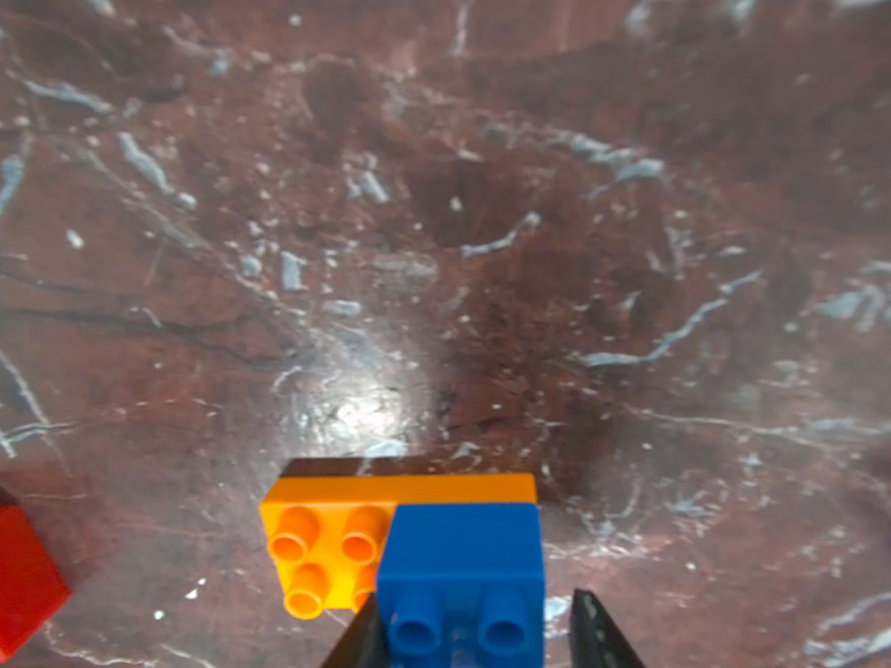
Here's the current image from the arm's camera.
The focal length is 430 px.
Q1. Project the fingertip-to-orange lego brick at 327,516 vector onto the approach axis: how long is it? I need it in mm. No need to be exact. Leave out the unit.
A1. 11

Q2. The distance from the gripper fingertips to the blue brick at 461,567 is what? I need it in mm. No need to be exact. Leave out the unit.
A2. 21

Q3. I need to center on the orange lego brick at 327,516. Shift left or right?
A3. left

